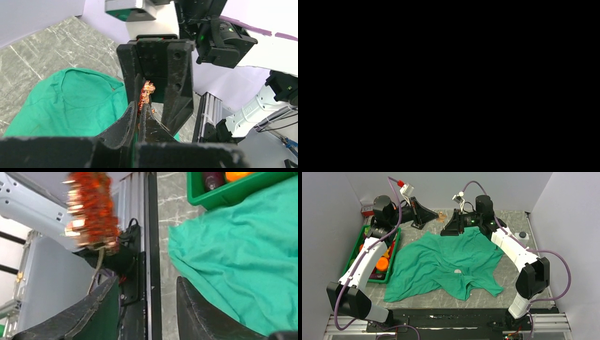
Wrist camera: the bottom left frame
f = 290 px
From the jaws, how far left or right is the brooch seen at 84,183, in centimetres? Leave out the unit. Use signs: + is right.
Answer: -1.3
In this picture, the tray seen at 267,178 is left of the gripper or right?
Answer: right
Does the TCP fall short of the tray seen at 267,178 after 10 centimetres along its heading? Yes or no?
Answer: Yes
